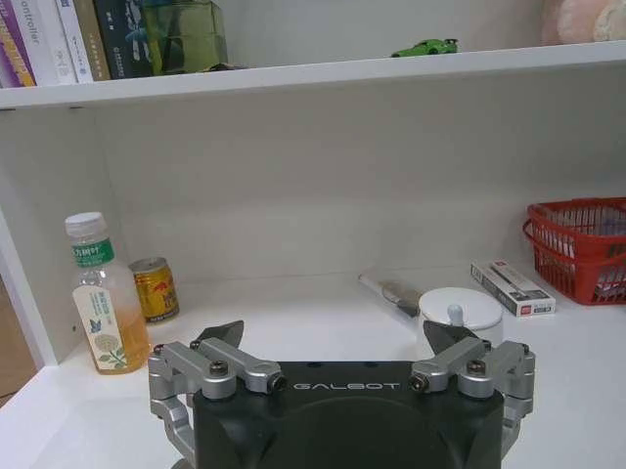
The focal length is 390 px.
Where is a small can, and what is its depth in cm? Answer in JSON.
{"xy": [155, 289], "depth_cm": 57.9}
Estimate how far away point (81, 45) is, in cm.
42.9
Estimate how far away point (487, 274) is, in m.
0.636
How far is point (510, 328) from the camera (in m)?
0.525
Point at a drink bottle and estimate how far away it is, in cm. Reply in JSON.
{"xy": [104, 293], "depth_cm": 45.0}
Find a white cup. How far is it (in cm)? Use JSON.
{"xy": [458, 314], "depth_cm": 36.1}
